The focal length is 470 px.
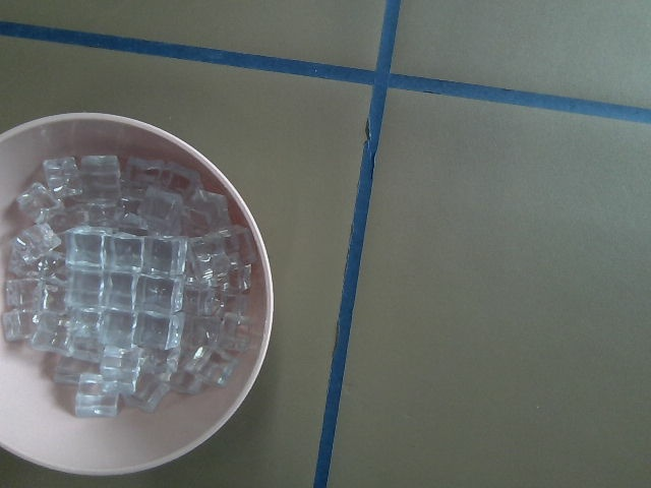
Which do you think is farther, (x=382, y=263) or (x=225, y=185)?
(x=382, y=263)

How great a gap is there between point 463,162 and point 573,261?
109 millimetres

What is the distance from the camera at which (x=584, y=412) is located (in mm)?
352

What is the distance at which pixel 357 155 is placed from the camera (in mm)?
343

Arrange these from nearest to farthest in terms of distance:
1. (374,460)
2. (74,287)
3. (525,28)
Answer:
(74,287), (525,28), (374,460)

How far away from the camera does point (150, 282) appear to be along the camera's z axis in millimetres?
296

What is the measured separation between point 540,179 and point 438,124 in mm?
84

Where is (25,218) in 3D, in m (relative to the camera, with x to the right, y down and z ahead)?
(-0.197, -0.016, 0.307)

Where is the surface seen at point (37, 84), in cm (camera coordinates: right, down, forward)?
(-21.4, -11.6, 34.6)

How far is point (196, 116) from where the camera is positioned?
1.129 ft

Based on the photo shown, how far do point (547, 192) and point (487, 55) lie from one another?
108 millimetres

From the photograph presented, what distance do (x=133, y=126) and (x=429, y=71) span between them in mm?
206

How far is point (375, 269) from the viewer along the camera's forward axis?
34.9cm

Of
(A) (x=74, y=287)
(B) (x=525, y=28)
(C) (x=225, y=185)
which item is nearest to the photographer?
(C) (x=225, y=185)

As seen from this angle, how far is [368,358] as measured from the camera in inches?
13.91

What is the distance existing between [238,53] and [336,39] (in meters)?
0.07

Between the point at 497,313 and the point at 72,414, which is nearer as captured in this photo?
the point at 72,414

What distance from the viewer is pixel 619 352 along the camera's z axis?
1.143 ft

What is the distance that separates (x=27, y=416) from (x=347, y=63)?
1.030ft

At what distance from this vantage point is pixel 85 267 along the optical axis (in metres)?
0.30

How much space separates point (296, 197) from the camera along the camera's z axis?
1.135ft

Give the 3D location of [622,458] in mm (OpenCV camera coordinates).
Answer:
(223, 163, 354)

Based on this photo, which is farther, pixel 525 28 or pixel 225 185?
pixel 525 28
